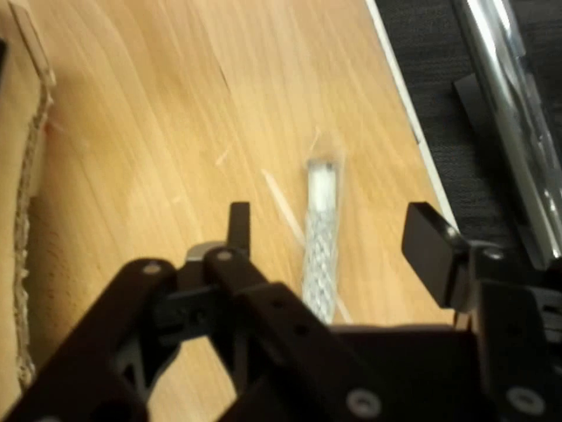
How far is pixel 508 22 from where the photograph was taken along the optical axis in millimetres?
195

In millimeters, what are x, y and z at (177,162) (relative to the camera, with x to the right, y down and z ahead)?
(-55, -26, 225)

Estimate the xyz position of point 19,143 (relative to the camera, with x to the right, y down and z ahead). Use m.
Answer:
(-0.112, -0.029, 0.178)

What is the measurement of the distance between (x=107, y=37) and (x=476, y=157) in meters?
0.897

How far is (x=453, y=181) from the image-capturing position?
3.216ft

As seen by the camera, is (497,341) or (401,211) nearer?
(497,341)

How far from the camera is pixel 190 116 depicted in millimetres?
220

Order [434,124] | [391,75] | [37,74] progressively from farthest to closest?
[434,124] → [391,75] → [37,74]

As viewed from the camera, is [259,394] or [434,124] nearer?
[259,394]

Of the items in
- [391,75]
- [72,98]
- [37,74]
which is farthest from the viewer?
[72,98]

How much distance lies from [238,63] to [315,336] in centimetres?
16.3

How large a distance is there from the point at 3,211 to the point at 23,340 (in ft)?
0.211

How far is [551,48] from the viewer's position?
92.4 cm

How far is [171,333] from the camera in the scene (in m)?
0.113

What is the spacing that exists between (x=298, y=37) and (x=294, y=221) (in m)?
0.090

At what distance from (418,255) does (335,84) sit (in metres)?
0.093

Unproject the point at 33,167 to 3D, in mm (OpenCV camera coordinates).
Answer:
(-114, -20, 191)

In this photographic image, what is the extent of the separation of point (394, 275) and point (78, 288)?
7.09 inches

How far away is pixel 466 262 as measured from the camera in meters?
0.133

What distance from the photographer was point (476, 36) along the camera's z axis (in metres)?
0.197

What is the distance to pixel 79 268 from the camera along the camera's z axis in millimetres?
246

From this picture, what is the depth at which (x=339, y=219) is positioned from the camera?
21.6 cm

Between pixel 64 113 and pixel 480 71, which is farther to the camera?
pixel 64 113
